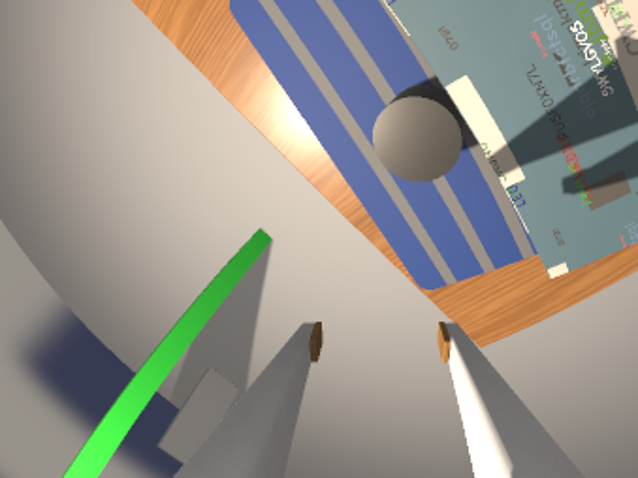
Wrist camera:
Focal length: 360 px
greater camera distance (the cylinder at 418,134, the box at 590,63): cylinder
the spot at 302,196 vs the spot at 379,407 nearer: spot at 302,196
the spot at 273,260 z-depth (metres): 1.63
